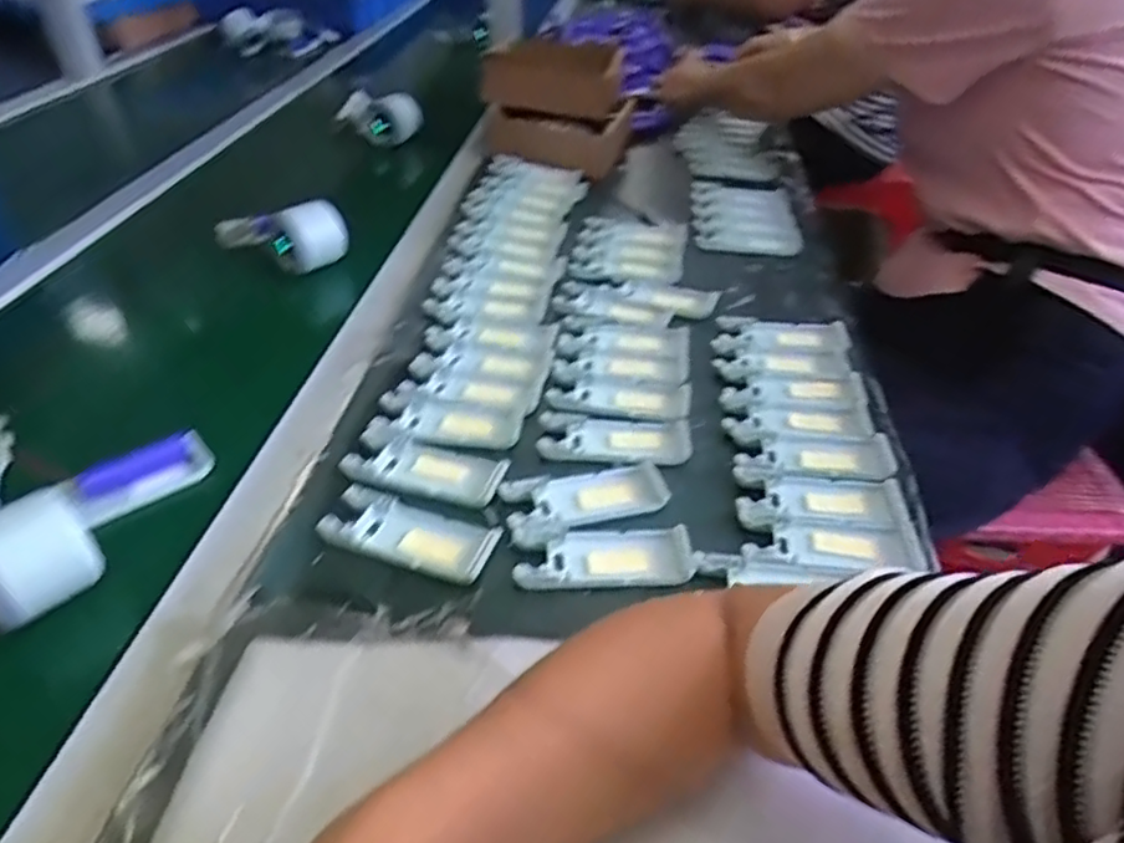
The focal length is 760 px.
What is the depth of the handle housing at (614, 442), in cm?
53.7
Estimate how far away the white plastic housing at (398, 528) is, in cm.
46.4
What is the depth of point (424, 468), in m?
0.505
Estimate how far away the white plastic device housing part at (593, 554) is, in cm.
45.3
